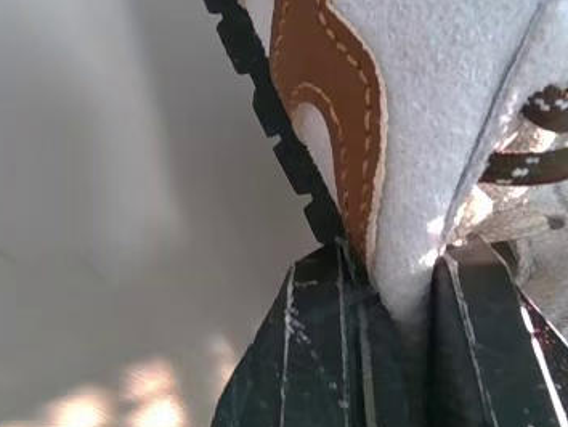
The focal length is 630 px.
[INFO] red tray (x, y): Red tray not visible
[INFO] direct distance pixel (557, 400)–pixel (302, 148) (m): 0.05
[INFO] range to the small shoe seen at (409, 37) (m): 0.07
